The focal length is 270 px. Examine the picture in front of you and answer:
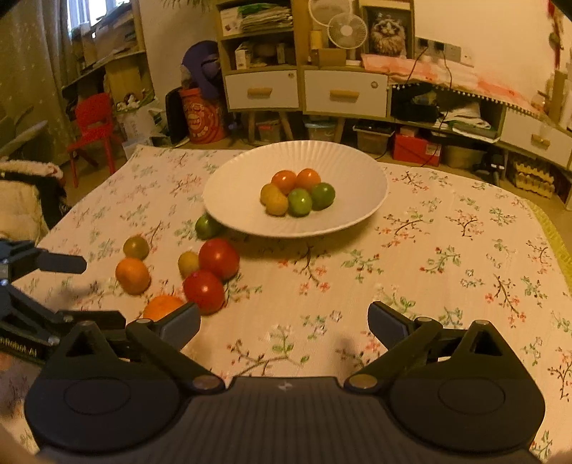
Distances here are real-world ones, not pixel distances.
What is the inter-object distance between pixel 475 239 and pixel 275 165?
10.86 inches

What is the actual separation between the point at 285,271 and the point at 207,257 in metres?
0.072

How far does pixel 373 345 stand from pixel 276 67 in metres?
1.194

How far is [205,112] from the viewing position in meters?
1.298

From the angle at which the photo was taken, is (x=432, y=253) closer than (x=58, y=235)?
Yes

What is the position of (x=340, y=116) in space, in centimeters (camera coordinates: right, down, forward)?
(25.4, -56.9, 108.3)

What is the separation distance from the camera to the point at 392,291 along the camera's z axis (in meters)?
0.214

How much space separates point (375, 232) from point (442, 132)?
1.004 m

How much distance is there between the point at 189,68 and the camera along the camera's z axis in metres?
1.101

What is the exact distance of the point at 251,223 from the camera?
0.876ft

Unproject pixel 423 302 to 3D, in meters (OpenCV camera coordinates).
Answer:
(0.118, 0.050, 0.199)

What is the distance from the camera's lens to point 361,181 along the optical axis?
30.1 cm

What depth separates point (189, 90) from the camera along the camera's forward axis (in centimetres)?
120.7

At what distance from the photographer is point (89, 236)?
0.320 metres

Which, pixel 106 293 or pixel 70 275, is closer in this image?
pixel 106 293

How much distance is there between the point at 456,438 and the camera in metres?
0.032

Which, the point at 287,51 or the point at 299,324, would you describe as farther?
the point at 287,51

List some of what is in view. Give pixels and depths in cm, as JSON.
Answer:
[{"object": "white plate", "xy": [229, 193], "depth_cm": 31.1}, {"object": "red chair", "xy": [93, 125], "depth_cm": 129.3}, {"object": "floral cloth", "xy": [447, 250], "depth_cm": 23.8}]
